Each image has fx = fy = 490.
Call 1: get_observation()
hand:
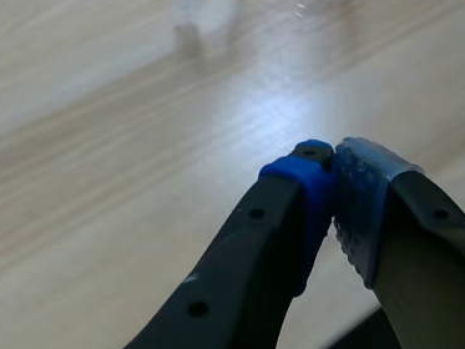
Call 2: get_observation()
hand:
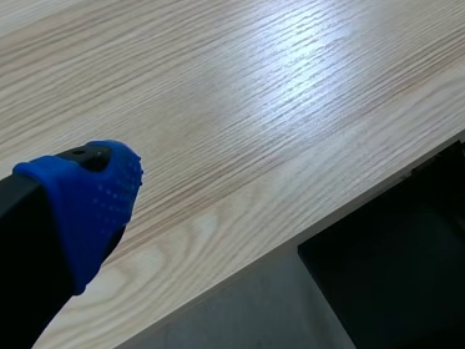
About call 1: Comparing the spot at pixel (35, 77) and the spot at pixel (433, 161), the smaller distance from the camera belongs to the spot at pixel (433, 161).
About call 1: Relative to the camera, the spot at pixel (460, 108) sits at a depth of 288 millimetres.
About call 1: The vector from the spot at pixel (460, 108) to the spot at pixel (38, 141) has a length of 257 millimetres.
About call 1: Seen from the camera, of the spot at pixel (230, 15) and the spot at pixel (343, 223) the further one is the spot at pixel (230, 15).
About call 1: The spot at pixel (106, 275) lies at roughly 265 millimetres from the camera.
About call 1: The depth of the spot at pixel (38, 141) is 306 millimetres.
